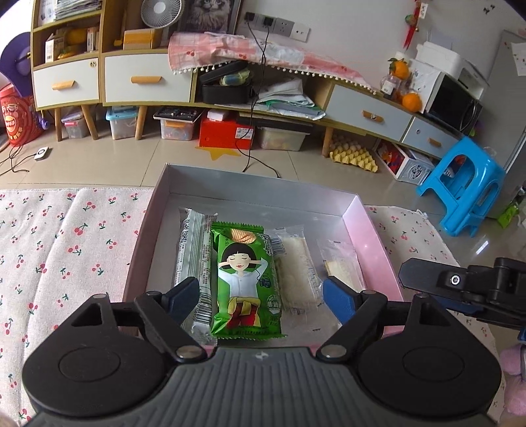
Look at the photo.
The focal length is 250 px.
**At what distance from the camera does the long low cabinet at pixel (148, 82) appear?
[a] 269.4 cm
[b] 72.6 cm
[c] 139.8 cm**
b

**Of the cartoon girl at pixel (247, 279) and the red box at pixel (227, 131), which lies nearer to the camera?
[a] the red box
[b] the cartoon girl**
b

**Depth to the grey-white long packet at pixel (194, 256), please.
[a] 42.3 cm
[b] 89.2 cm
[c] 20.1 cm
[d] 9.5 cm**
c

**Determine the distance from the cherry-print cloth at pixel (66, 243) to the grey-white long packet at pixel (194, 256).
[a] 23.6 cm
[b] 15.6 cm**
b

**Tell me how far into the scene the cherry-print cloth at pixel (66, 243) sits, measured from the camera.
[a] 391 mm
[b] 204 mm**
b

